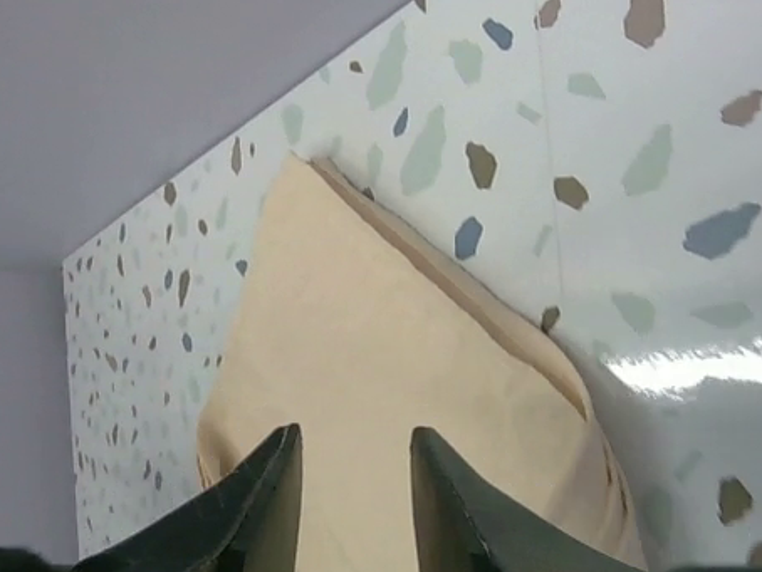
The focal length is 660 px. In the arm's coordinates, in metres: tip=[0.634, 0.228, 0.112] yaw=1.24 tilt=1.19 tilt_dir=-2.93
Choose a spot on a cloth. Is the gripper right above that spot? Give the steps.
Cloth: at (365, 339)
Going straight down, the gripper lands at: (576, 429)
Gap right in the image ≈ -0.102 m
Gap up in the image ≈ 0.034 m
Image right, in the arm's axes = (cos(yaw), sin(yaw)) = (cos(1.24), sin(1.24)) = (0.325, 0.946)
Image up, in the arm's axes = (-sin(yaw), cos(yaw)) = (-0.946, 0.325)
Move = gap right × image right + gap up × image up = -0.102 × (0.325, 0.946) + 0.034 × (-0.946, 0.325) = (-0.065, -0.085) m
Target = tip + move = (0.634, 0.228) + (-0.065, -0.085) = (0.569, 0.143) m
Length of the move = √((-0.065)² + (-0.085)²) = 0.107 m
Lined up (within 0.02 m)? 0.107 ≥ 0.02, so no
